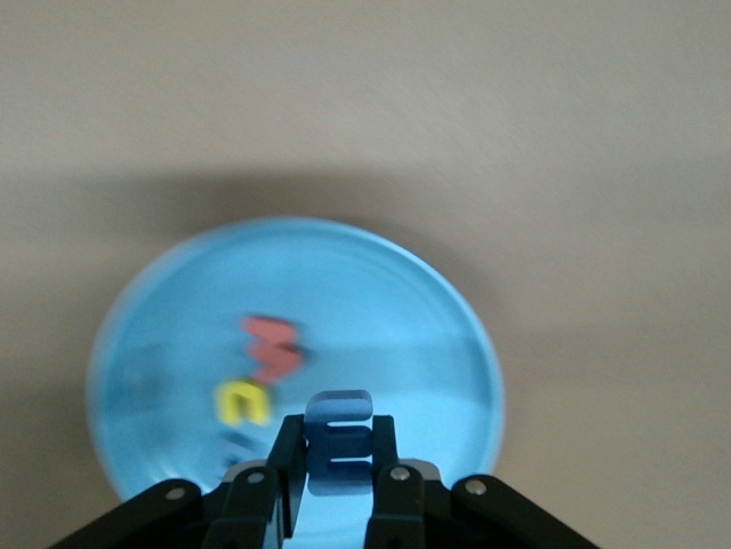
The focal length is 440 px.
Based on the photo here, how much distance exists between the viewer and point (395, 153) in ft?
0.686

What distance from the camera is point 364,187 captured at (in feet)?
0.695

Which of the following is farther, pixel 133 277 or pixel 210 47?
pixel 133 277

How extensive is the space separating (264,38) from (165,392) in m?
0.178

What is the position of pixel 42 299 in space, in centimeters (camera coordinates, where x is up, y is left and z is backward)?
(-1.1, 16.3, -22.0)

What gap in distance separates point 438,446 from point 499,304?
82 mm

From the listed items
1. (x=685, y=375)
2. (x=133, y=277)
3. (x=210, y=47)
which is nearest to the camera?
(x=210, y=47)

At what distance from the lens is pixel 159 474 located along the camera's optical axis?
0.751ft

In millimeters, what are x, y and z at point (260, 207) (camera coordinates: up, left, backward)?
(33, 52, -213)

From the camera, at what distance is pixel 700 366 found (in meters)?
0.240

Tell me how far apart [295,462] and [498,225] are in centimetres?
14.6

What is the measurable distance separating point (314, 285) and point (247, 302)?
1.37 inches

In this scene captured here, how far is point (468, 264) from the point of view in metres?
0.222

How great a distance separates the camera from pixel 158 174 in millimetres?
208

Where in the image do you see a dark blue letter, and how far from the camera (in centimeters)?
(340, 440), 14.1 centimeters

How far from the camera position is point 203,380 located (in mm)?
227

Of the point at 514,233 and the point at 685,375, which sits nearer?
the point at 514,233

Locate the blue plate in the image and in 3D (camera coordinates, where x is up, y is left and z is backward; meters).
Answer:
(367, 310), at (-0.017, 0.000, -0.221)

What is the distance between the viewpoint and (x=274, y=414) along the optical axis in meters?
0.233
